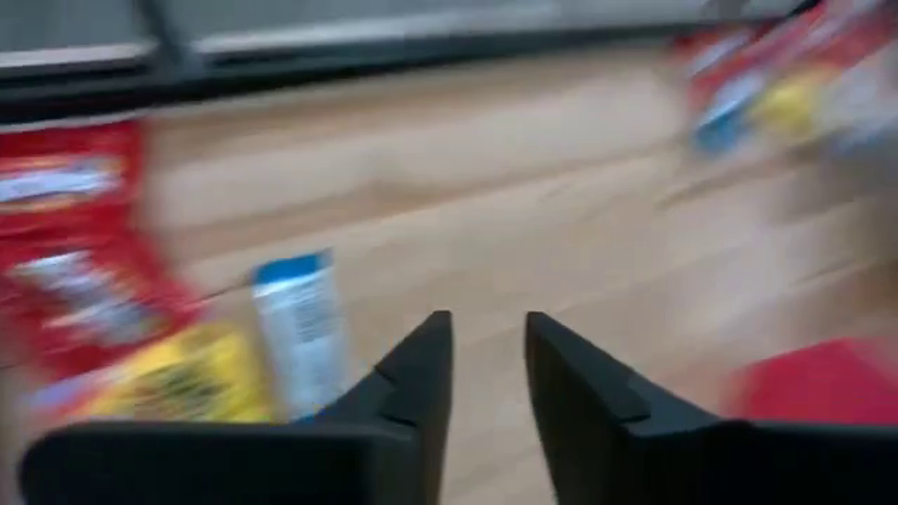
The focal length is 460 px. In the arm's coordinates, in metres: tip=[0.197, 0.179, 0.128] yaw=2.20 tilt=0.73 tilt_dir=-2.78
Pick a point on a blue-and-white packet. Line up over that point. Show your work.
Blue-and-white packet: pixel (299, 333)
Going straight down, the gripper lands at: (411, 382)
Offset right in the image ≈ -0.058 m
Offset up in the image ≈ 0.022 m
Image right, in the arm's axes = (cos(yaw), sin(yaw)) = (cos(2.20), sin(2.20)) = (-0.589, 0.808)
Image up, in the arm's axes = (-sin(yaw), cos(yaw)) = (-0.808, -0.589)
Move = offset right × image right + offset up × image up = -0.058 × (-0.589, 0.808) + 0.022 × (-0.808, -0.589) = (0.016, -0.060) m
Goal = tip + move = (0.197, 0.179) + (0.016, -0.060) = (0.213, 0.119) m
Distance to move = √(0.016² + (-0.060)²) = 0.062 m
Lined up before the move (within 0.02 m)? 0.062 ≥ 0.02, so no
